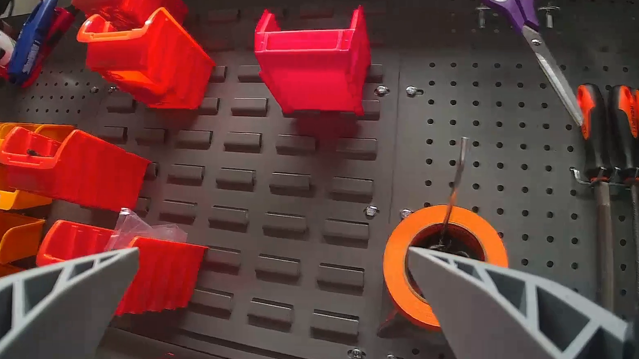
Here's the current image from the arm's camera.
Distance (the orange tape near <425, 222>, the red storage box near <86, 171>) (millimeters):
370
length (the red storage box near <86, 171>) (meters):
0.18
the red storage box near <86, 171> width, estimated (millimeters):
79
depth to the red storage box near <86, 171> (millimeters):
442
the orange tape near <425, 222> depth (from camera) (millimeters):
387
